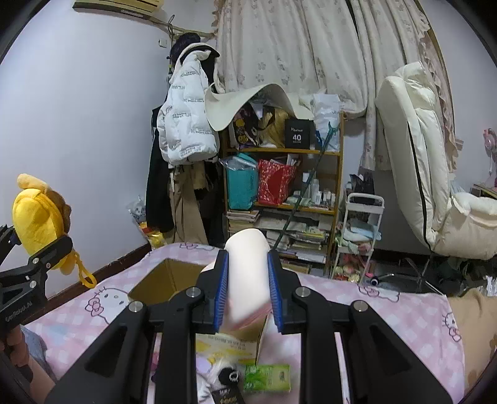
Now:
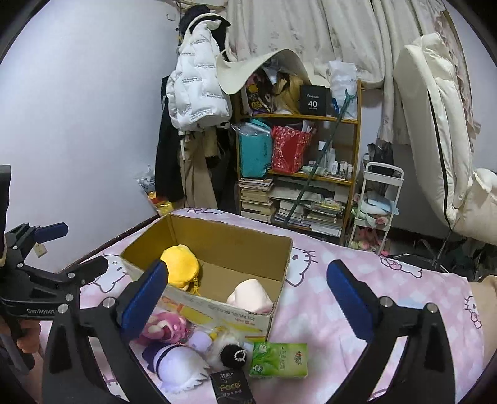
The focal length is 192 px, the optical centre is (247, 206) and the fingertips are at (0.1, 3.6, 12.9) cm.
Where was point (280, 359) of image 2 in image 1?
[267, 377]
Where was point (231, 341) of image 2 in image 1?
[227, 365]
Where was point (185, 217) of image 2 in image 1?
[181, 261]
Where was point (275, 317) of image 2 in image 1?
[262, 343]
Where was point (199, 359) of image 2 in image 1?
[202, 380]
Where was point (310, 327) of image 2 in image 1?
[292, 351]
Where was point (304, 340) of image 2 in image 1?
[287, 362]
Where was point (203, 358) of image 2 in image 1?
[205, 379]
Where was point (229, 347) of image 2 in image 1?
[225, 370]
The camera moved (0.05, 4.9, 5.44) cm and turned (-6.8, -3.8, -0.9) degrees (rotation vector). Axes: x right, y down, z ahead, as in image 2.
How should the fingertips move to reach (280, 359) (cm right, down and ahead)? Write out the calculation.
Match in image 1: (267, 377)
Lens distortion: too large to triangulate
Estimated depth ≈ 18.8 cm
Right of the camera ≈ 4.3 cm
Down from the camera ≈ 19.8 cm
From the fingertips = (right, down, depth) - fingertips = (4.3, 19.8, 18.8) - (0.1, 3.6, 12.9) = (4.2, 16.2, 5.9) cm
Between the fingers? no
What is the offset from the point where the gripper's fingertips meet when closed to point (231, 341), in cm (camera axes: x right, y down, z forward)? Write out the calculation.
Match in image 1: (227, 365)
Lens distortion: too large to triangulate
Estimated depth ≈ 21.8 cm
Right of the camera ≈ -2.2 cm
Down from the camera ≈ 18.8 cm
From the fingertips = (right, down, depth) - fingertips = (-2.2, 18.8, 21.8) - (0.1, 3.6, 12.9) = (-2.3, 15.2, 8.9) cm
Between the fingers? no
